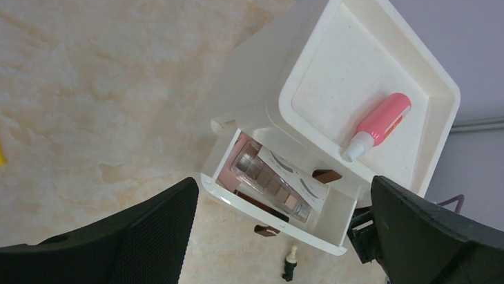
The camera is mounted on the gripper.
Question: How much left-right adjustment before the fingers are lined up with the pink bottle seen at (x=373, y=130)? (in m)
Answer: Just about 0.102 m to the right.

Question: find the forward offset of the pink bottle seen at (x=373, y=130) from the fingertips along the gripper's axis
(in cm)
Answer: I'd say 15.2 cm.

